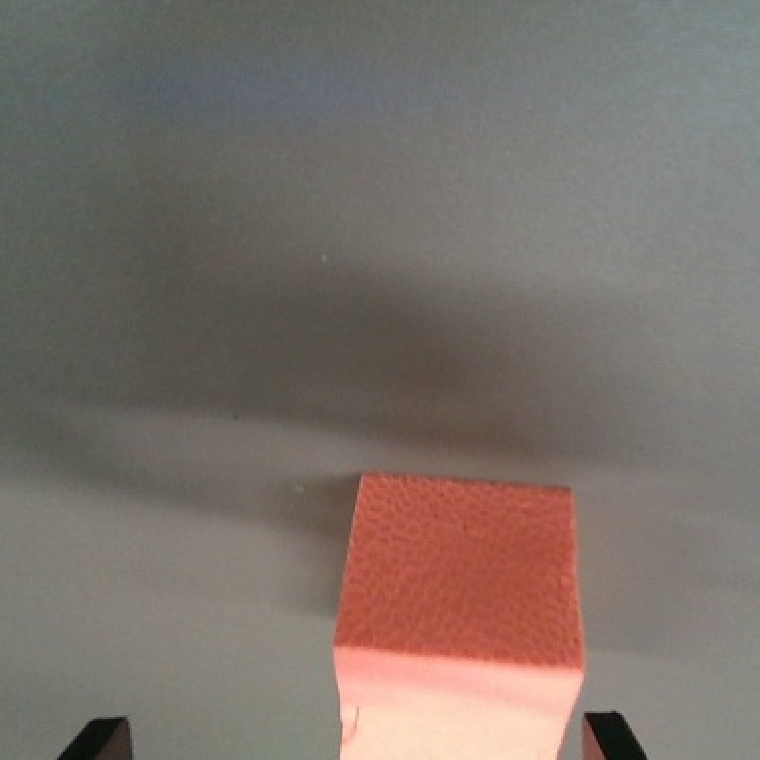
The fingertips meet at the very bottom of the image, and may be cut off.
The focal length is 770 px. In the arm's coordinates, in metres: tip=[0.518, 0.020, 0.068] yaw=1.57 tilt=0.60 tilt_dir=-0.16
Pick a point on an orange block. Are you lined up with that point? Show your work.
Orange block: pixel (462, 626)
Going straight down, the gripper lands at: (369, 663)
Gap right in the picture ≈ 0.021 m
Gap up in the picture ≈ 0.004 m
Picture right, in the arm's axes = (cos(yaw), sin(yaw)) = (cos(1.57), sin(1.57)) = (0.001, 1.000)
Picture up, in the arm's axes = (-sin(yaw), cos(yaw)) = (-1.000, 0.001)
Move = gap right · picture right + gap up · picture up = 0.021 · (0.001, 1.000) + 0.004 · (-1.000, 0.001) = (-0.004, 0.021) m
New position = tip + move = (0.518, 0.020) + (-0.004, 0.021) = (0.514, 0.041) m
Length of the move = √((-0.004)² + 0.021²) = 0.021 m
Lined up (within 0.02 m)? 0.021 ≥ 0.02, so no
